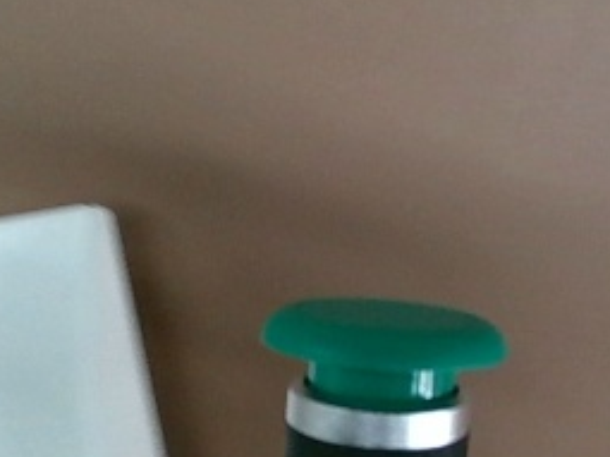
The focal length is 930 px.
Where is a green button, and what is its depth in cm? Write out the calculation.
Position in the image: (376, 352)
Opposite edges: (290, 355), (503, 355)
Size in the image = 503 - 290 = 213 px
Physical size ~ 3.4 cm
Depth = focal length * physical size / size in the image = 930 * 3.4 / 213 = 14.8 cm
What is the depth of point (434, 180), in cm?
45.1
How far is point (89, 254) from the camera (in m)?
0.414
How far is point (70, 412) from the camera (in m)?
0.440
